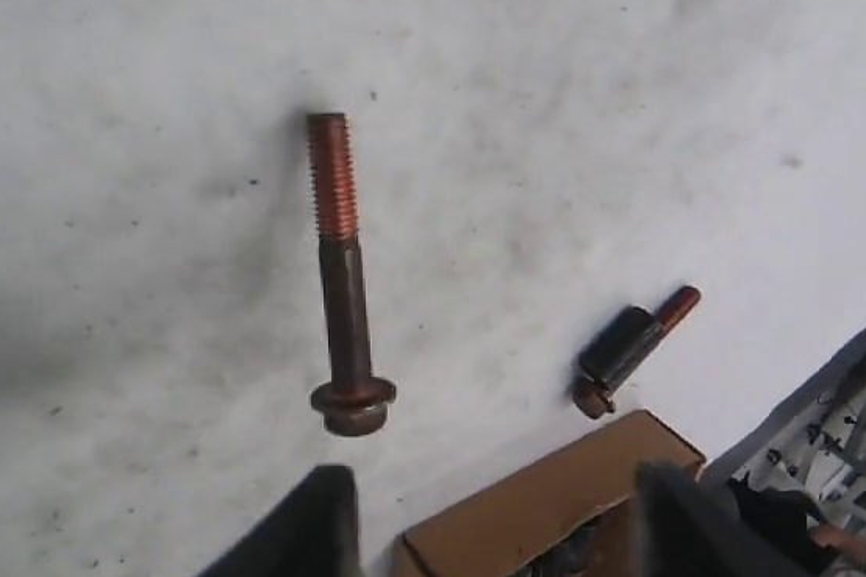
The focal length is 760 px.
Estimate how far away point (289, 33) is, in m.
0.16
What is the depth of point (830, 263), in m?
0.44
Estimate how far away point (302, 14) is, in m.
0.16
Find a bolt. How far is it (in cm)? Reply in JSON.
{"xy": [354, 402], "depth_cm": 17.5}
